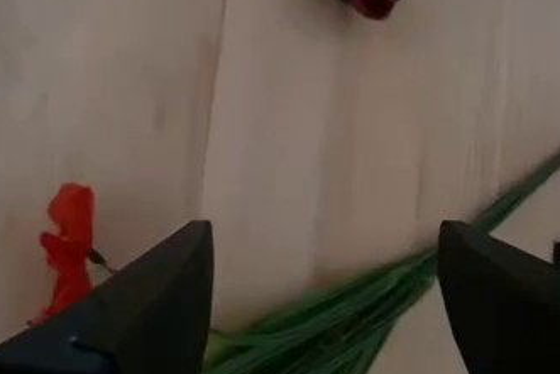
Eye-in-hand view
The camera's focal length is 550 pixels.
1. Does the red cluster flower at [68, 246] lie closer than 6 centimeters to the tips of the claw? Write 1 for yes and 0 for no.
0
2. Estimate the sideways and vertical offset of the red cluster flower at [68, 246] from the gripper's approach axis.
left: 7.6 centimeters and down: 3.0 centimeters
